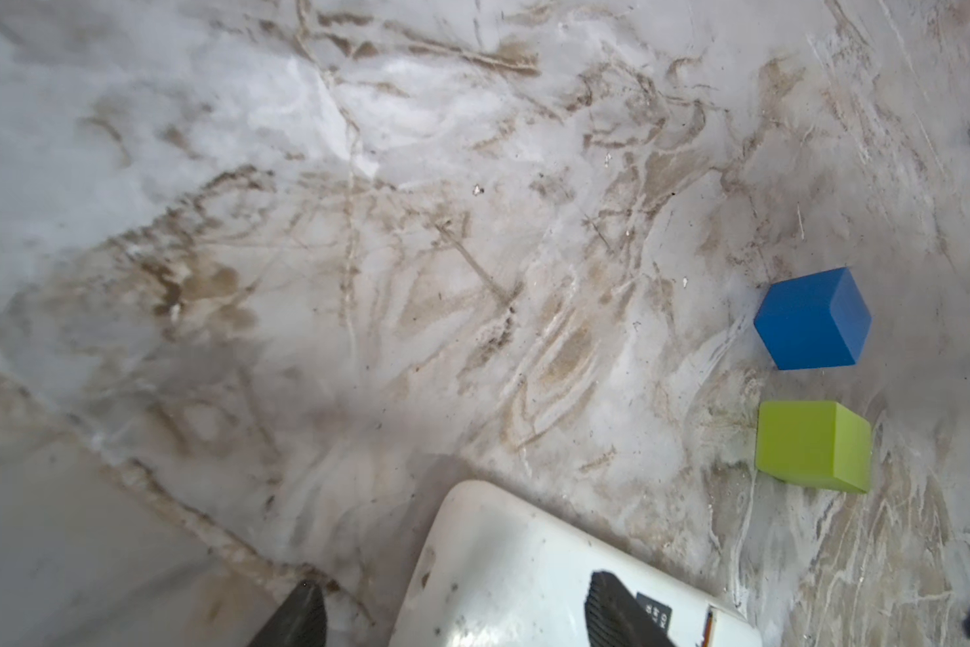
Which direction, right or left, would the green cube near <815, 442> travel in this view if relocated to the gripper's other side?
left
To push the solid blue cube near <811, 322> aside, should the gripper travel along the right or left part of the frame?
right
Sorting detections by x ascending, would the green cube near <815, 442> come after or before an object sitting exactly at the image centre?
after
